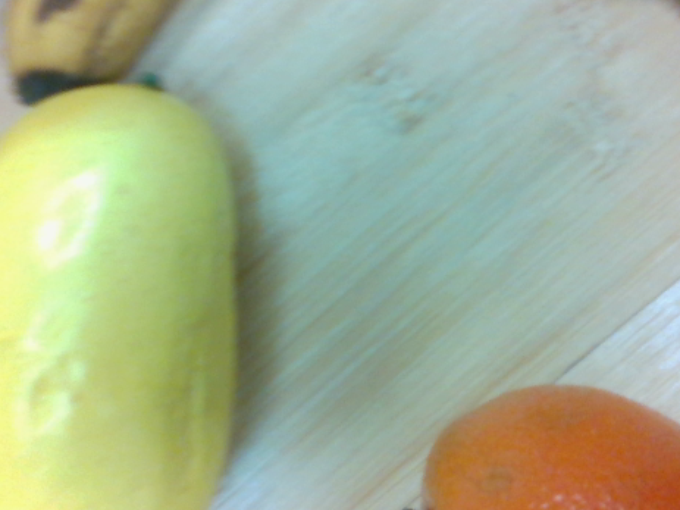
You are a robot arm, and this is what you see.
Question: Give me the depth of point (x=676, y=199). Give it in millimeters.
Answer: 189 millimeters

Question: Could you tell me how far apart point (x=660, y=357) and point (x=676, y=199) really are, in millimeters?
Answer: 34 millimeters

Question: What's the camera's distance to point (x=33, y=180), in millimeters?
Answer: 146 millimeters

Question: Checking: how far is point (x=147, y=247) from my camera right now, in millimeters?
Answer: 151 millimeters

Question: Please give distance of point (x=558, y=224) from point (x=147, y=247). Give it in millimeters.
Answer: 88 millimeters

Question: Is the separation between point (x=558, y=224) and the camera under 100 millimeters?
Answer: nope

